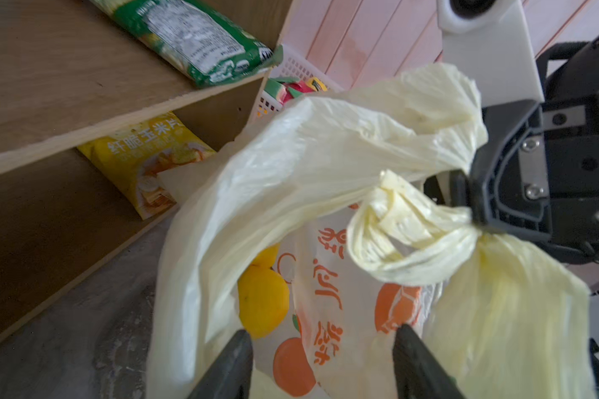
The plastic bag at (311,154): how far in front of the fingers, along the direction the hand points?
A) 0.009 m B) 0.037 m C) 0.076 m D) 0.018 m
B) 0.037 m
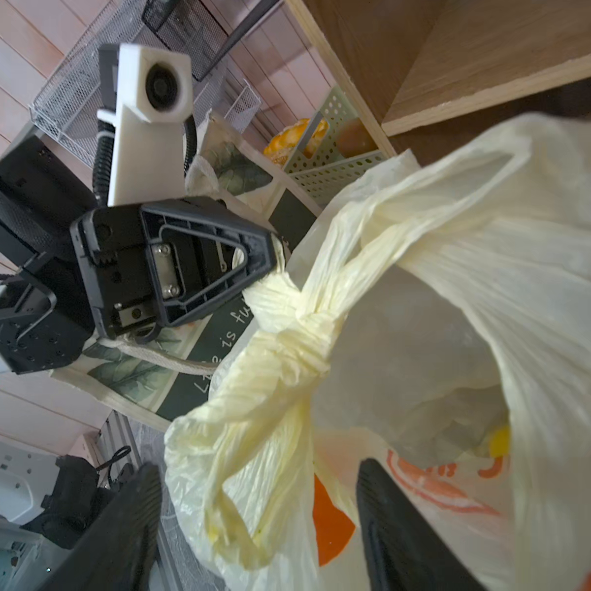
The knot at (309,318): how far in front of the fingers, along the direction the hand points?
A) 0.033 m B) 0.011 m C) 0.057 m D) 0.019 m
A) 0.033 m
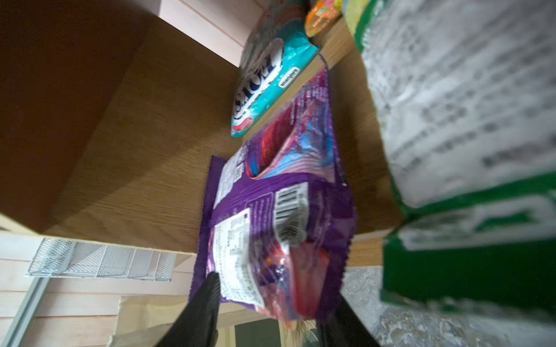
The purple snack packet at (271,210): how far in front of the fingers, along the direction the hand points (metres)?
0.009 m
